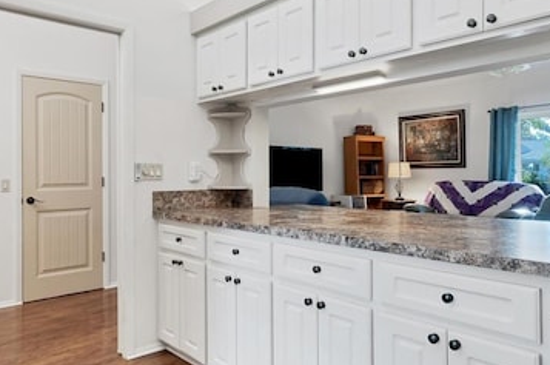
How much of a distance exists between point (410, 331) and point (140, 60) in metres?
2.32

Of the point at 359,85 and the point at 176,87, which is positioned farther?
the point at 176,87

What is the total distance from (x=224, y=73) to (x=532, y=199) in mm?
4751

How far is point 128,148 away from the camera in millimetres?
2904

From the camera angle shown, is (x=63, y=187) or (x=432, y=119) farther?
(x=432, y=119)

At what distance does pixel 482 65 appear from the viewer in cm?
200

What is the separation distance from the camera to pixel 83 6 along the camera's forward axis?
8.78ft

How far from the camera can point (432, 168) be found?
24.1 ft

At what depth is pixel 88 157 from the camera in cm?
455

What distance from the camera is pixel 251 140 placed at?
11.0 feet

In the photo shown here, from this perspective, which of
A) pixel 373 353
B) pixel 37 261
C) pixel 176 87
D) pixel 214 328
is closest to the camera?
pixel 373 353

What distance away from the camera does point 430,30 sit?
191cm

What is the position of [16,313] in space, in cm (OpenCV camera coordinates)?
(-223, 112, 385)

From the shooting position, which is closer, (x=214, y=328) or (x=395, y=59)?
(x=395, y=59)

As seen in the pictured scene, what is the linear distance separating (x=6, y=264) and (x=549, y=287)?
4.26 metres

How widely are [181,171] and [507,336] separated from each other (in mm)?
2305

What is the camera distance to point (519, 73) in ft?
21.3

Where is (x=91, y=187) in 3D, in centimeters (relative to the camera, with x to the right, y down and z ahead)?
(-188, 5, 460)

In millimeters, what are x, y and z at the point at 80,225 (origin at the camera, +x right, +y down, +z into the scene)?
(-1958, 433, 4519)

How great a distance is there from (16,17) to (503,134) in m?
6.17

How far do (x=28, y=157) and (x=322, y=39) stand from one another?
3.18m

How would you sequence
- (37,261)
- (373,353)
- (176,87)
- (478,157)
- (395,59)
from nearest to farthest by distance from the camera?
(373,353), (395,59), (176,87), (37,261), (478,157)

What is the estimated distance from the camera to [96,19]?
272cm
